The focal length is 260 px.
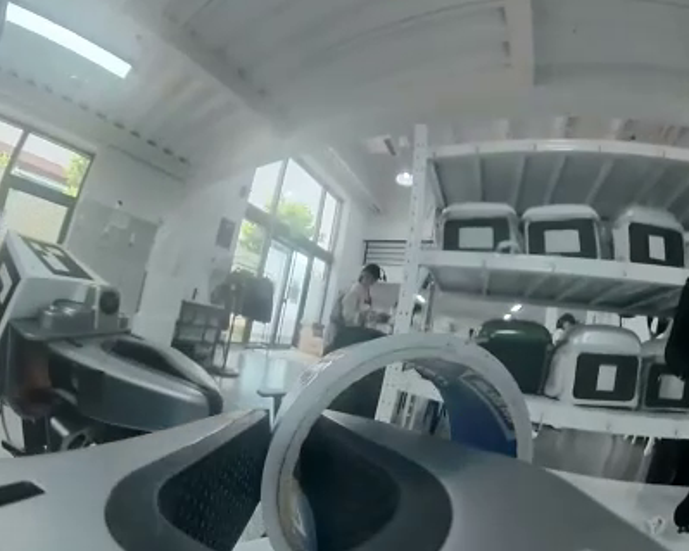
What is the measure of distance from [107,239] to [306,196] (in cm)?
402.3

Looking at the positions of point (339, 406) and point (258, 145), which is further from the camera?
point (258, 145)

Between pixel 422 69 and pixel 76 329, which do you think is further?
pixel 422 69

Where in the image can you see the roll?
(491,420)

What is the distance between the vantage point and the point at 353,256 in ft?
20.127

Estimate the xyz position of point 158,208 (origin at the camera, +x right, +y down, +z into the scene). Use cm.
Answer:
(-216.7, -82.4, 256.7)

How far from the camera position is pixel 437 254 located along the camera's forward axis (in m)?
0.869

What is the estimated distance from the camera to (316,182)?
5.716 metres

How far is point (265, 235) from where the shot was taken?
4.513 m

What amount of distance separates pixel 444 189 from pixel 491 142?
34.1 centimetres

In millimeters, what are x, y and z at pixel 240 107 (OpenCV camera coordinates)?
(-853, -1479, 1950)

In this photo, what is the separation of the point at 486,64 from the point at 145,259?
3467 millimetres

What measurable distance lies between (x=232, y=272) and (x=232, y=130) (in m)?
2.180

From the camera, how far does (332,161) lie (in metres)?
5.208

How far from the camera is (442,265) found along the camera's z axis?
870mm

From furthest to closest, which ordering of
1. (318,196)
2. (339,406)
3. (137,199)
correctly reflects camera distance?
(318,196), (137,199), (339,406)

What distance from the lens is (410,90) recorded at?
165.8 cm

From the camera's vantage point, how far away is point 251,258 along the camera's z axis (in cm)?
426.2
